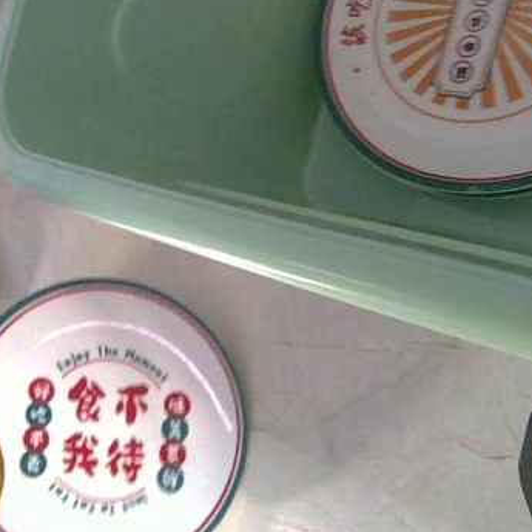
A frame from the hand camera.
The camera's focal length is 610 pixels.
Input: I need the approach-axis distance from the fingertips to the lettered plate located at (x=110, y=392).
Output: about 8.9 in
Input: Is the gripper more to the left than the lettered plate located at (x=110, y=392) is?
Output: no
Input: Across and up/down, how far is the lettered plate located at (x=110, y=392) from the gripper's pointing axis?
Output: left: 3.6 in, then down: 7.7 in
